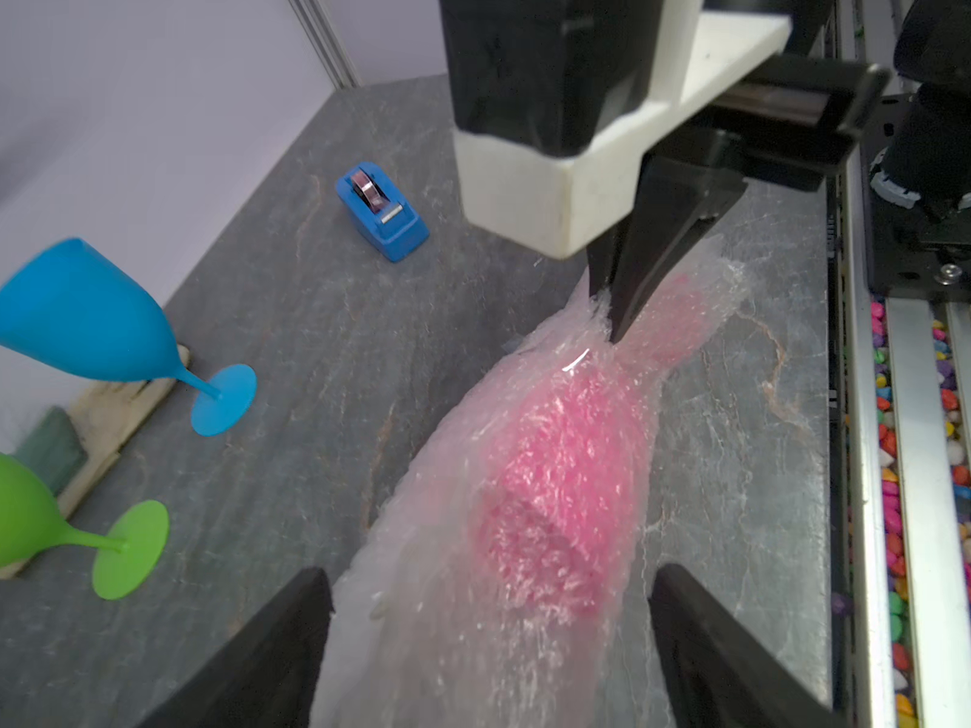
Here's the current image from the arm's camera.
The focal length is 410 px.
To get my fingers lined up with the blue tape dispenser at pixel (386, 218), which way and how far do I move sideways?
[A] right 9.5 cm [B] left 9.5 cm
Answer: B
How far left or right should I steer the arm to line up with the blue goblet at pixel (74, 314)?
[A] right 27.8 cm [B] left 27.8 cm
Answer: B
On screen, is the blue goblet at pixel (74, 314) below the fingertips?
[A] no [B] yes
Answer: A
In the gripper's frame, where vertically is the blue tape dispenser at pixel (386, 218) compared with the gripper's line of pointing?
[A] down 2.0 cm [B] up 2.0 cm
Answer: B
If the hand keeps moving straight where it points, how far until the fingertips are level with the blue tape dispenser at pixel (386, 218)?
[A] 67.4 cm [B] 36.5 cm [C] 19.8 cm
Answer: B
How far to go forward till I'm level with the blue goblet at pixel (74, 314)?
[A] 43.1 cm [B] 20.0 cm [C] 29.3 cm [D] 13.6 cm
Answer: B
